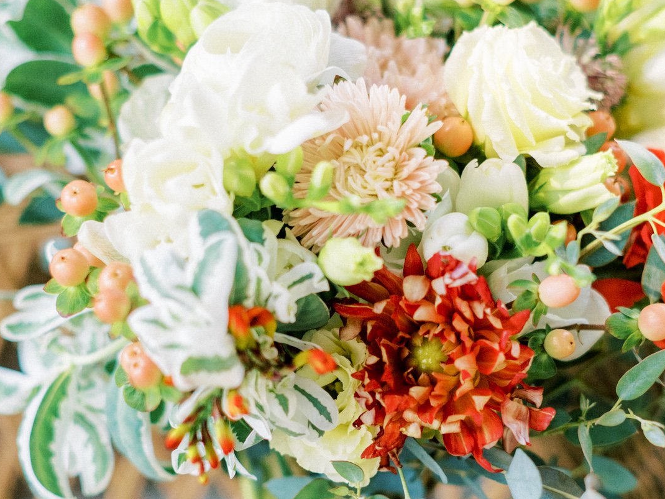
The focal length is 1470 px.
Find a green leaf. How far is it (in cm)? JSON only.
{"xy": [48, 442], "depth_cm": 62.9}
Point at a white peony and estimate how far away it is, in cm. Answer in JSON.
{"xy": [260, 79], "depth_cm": 52.4}
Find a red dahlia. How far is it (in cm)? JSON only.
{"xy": [441, 360], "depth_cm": 53.4}
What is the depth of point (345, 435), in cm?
55.9
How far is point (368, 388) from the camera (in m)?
0.536
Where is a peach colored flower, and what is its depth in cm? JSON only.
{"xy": [370, 166], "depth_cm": 53.5}
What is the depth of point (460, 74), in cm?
57.1
